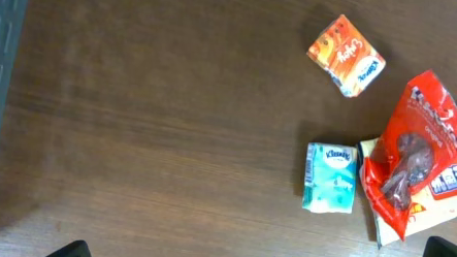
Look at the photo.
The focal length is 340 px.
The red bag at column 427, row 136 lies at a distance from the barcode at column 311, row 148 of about twelve centimetres.
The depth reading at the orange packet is thirty-six centimetres.
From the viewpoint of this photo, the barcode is thirty-seven centimetres away.
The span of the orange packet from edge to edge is seven centimetres.
